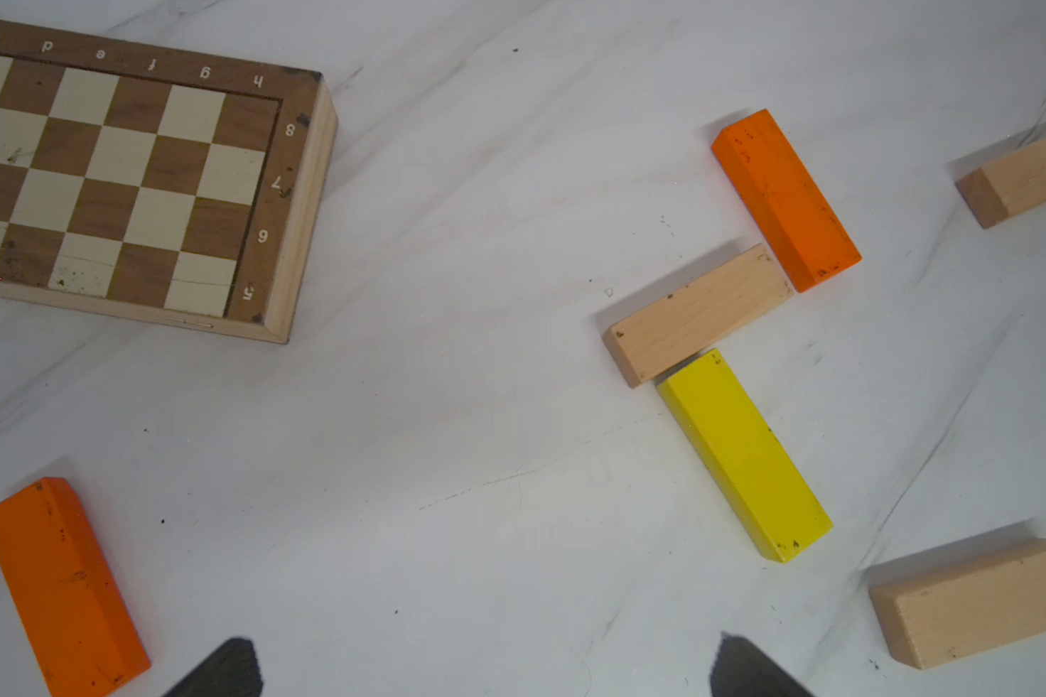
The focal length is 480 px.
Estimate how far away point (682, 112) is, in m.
0.26
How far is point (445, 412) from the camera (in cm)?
22.9
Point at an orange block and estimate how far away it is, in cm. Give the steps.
Location: (63, 595)
Endpoints: (20, 491), (107, 695)
Size in pixels = sqrt((107 - 20)**2 + (695 - 491)**2) = 222 px
Real size ~ 8.8 cm
Depth = focal length * real size / size in pixels = 480 * 8.8 / 222 = 19.0 cm
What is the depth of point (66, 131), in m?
0.22
